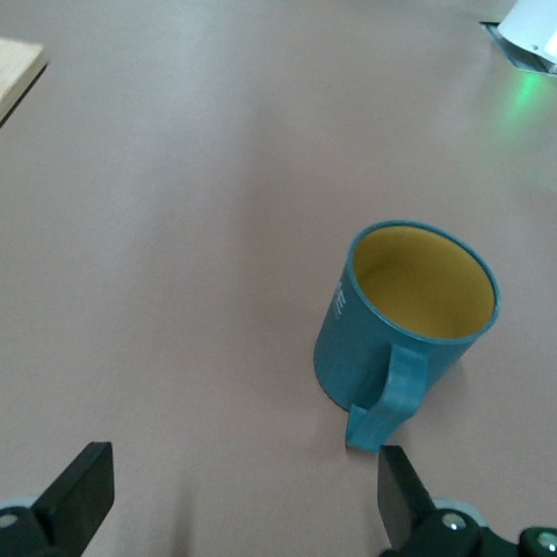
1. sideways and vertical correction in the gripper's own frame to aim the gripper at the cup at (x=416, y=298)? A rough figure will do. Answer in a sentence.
The in-plane displacement from the gripper axis to the cup at (x=416, y=298) amounts to 95 mm to the right and 43 mm up.
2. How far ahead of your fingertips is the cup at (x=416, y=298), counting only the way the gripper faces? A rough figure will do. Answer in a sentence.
Only counting the approach direction, the cup at (x=416, y=298) is forward of the fingertip plane by 114 mm.
